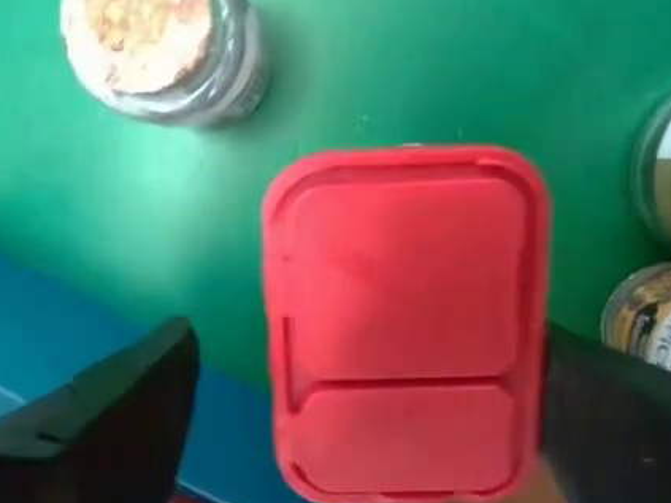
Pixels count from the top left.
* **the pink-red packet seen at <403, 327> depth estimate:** 8.6 centimeters
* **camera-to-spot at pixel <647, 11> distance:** 15.4 centimeters
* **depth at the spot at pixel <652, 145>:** 15.1 centimeters
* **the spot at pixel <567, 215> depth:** 16.7 centimeters
